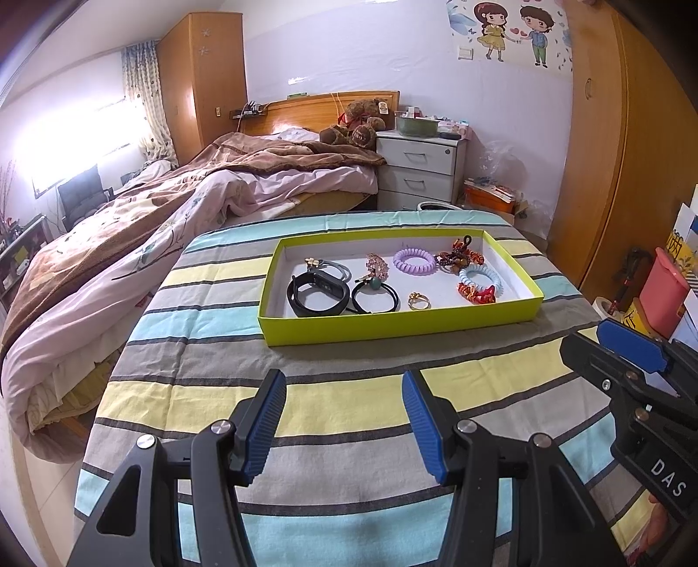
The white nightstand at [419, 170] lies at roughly 44.1 in from the camera.
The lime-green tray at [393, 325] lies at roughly 8.8 in from the camera.
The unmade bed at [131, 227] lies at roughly 24.1 in from the camera.
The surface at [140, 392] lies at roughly 7.3 in from the camera.
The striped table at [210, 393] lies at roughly 7.6 in from the camera.
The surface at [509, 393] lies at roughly 7.2 in from the camera.
